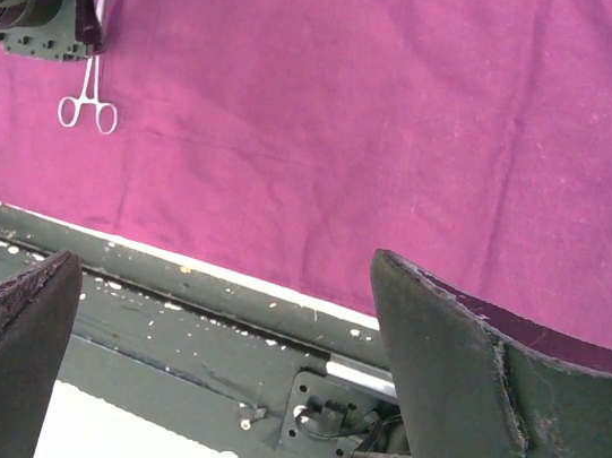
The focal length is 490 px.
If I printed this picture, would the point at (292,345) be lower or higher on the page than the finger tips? lower
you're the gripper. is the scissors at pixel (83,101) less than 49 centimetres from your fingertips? yes
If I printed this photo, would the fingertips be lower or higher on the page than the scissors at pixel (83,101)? lower
